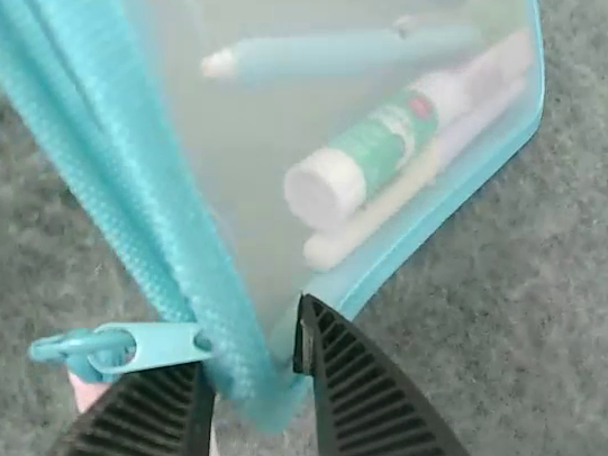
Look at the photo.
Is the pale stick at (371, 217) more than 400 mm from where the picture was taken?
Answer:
Nope
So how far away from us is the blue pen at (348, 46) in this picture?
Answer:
About 179 mm
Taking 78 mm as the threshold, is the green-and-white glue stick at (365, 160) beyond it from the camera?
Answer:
Yep
